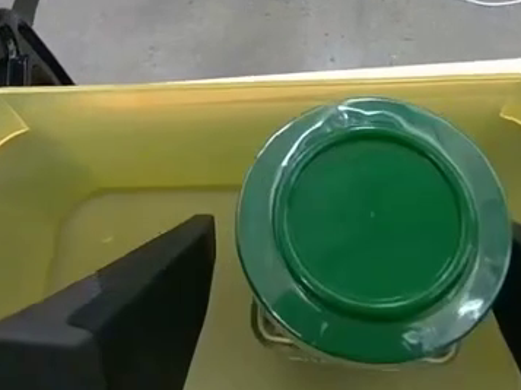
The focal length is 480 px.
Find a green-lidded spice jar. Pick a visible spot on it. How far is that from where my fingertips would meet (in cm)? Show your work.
Where the fingertips would meet: pixel (349, 233), depth ≈ 11.0 cm
Green-lidded spice jar: pixel (374, 224), depth ≈ 7.7 cm
Ahead = object depth - fingertip depth = 7.7 - 11.0 = -3.3 cm
Right of the fingertips ≈ 0.1 cm
Down from the fingertips ≈ -0.7 cm
Straight-line distance = sqrt(ahead^2 + right^2 + down^2) = sqrt((-3.3)^2 + 0.1^2 + (-0.7)^2) = 3.4 cm
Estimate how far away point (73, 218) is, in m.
0.18
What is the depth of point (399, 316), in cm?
7.1
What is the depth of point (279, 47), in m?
1.24
